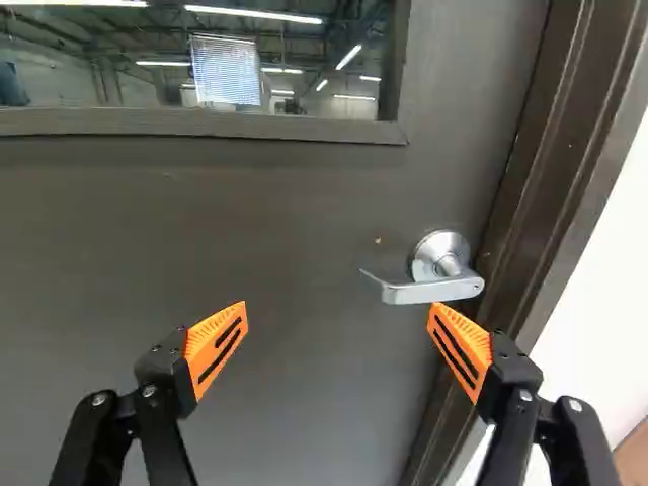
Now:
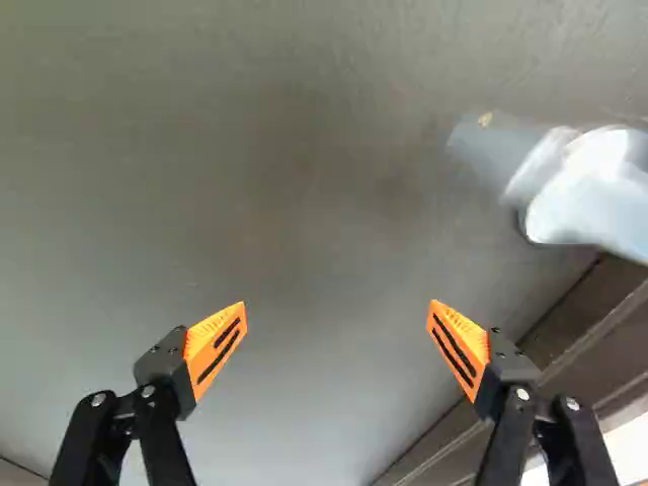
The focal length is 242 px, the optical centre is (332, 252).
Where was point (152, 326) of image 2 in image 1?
hidden
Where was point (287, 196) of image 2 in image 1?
[290, 289]
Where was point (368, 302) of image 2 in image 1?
[344, 338]
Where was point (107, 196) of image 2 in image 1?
[195, 307]
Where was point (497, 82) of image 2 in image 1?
[378, 227]
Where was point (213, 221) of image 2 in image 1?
[251, 308]
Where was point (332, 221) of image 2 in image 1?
[315, 296]
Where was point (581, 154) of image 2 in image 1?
[427, 245]
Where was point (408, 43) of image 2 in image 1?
[336, 222]
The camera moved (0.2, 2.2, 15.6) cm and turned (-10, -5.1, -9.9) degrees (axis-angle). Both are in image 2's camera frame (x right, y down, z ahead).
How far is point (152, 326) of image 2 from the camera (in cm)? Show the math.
Same point in image 1: hidden, so can't triangulate
Estimated depth: about 22.7 cm
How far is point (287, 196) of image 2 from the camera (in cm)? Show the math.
Same point in image 1: (290, 289)
Lens distortion: small
Corrected for the turn = (290, 289) rotated by (10, 5.1, 9.9) degrees = (310, 241)
Disparity in y = 241 - 196 = 45 px
Pixels from centre = 241 - 252 = -11 px
Depth = (focal length * move down - pixels from centre * move ahead) / disparity = (242 * 2.2 - (-11) * 15.6) / 45 = (532.4 - (-171.6)) / 45 = 704 / 45 = 15.6 cm
